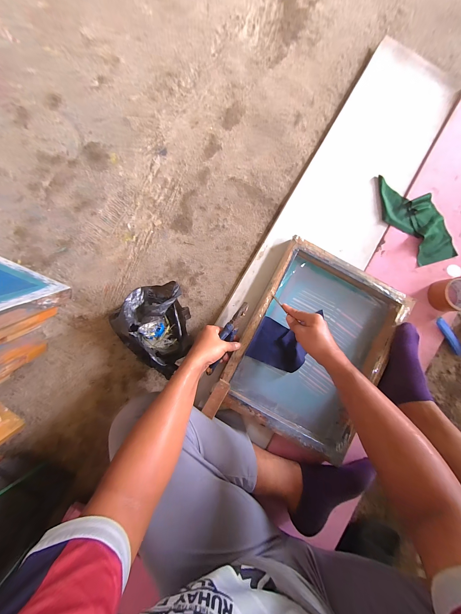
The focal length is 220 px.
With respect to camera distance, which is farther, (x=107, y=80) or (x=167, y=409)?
(x=107, y=80)

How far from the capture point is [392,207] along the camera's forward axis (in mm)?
577

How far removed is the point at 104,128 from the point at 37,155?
0.621 ft

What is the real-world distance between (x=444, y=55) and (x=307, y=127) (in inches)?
18.12

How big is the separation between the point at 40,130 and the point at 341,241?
86.1cm

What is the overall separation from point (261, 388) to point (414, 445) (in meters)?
0.31

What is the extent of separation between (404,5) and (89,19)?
0.90 m

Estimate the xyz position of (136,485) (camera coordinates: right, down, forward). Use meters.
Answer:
(-0.133, 0.254, 0.306)

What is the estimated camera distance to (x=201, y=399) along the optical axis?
54.0 centimetres

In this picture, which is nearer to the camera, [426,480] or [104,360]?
[426,480]

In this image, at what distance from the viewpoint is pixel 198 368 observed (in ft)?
1.42

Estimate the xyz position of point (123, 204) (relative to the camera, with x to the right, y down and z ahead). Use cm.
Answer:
(-29.1, -27.9, 58.6)

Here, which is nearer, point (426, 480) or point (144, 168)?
point (426, 480)

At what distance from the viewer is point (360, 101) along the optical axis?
594 millimetres

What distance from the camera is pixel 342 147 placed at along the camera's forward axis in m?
0.60

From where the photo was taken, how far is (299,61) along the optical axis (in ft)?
2.02

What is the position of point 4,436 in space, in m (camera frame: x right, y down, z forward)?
(-0.503, 0.288, 0.479)

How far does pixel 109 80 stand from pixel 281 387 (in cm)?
94.7

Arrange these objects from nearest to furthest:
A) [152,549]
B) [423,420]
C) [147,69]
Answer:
[152,549] < [423,420] < [147,69]

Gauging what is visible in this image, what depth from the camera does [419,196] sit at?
58.7 cm

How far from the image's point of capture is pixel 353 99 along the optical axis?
601mm

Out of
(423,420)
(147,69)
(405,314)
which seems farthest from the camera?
(147,69)

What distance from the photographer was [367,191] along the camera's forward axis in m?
0.59
